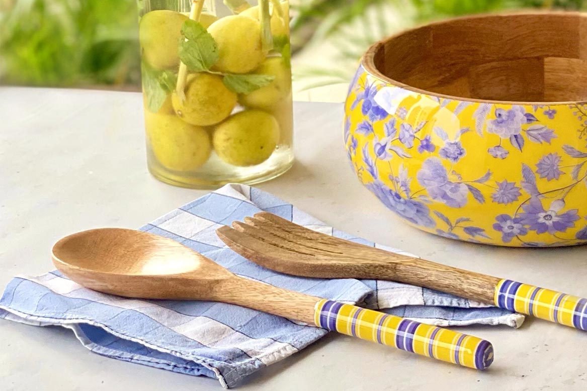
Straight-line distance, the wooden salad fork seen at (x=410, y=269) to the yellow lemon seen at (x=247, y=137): 8.6 inches.
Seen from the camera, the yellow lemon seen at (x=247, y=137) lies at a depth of 46.0 inches.
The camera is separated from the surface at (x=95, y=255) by 40.5 inches.
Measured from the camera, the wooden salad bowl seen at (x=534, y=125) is 39.5 inches away.
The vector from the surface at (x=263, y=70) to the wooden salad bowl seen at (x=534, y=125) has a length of 9.7 inches.
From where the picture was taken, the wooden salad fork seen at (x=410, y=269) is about 39.3 inches away.
